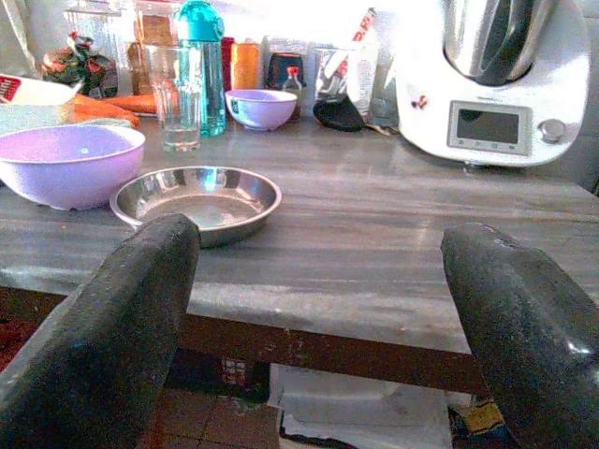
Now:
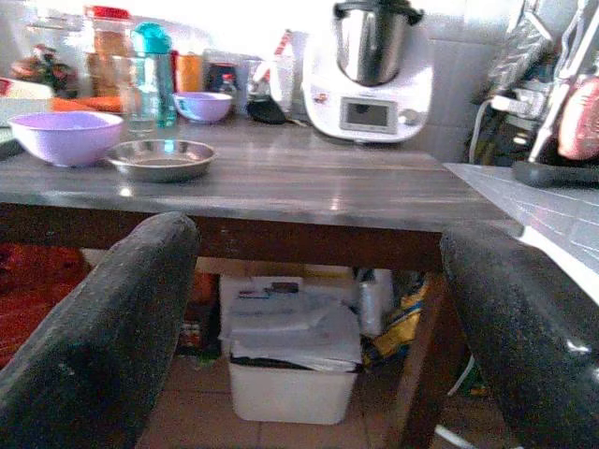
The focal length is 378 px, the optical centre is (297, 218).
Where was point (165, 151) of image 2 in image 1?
[204, 185]
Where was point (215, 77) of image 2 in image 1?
[277, 70]
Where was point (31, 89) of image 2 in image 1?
[45, 91]
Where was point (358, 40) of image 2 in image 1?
[478, 21]
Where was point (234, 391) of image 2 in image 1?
out of view
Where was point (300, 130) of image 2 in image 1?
[382, 140]
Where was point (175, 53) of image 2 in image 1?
[230, 41]
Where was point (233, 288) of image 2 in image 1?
hidden
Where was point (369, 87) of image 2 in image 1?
[490, 86]
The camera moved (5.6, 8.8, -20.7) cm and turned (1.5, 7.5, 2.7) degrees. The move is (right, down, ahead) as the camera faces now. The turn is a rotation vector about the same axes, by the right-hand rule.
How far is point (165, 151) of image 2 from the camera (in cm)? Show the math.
Same point in image 1: (204, 185)
Lens distortion: small
With the camera's turn undone = (204, 185) rotated by (-1.5, -7.5, -2.7) degrees = (148, 200)
Disparity in y = 200 - 151 = 49 px
Pixels from centre = 200 - 218 = -18 px
Depth = (focal length * move down - pixels from centre * move ahead) / disparity = (378 * 8.8 - (-18) * (-20.7)) / 49 = (3326.4 - 372.6) / 49 = 2953.8 / 49 = 60.3 cm
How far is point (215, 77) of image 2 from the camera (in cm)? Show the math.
Same point in image 1: (277, 70)
Lens distortion: small
With the camera's turn undone = (277, 70) rotated by (-1.5, -7.5, -2.7) degrees = (220, 81)
Disparity in x = 220 - 215 = 5 px, too small to triangulate
Depth ≈ 100.6 cm
